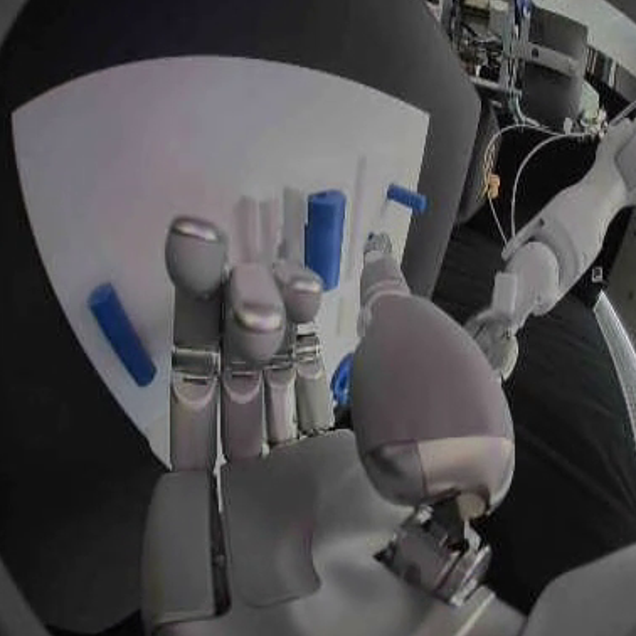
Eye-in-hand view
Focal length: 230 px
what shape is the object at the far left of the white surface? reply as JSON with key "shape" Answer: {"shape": "cylinder"}
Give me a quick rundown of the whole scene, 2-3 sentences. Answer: A grey multi-fingered robot hand is in the foreground, reaching over a white surface with several blue objects on it. Another light-coloured robot arm is visible on the right. Behind it there's a dark area with cables and assorted equipment.
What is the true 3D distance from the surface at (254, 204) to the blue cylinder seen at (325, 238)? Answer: About 5.2 centimetres.
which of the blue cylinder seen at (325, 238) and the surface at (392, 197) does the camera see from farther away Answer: The surface at (392, 197).
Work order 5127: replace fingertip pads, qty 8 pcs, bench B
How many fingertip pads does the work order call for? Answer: The work order calls for 8 pcs.
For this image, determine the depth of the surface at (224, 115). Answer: About 9.8 centimetres.
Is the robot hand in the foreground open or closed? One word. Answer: Open
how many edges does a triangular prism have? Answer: Nine edges
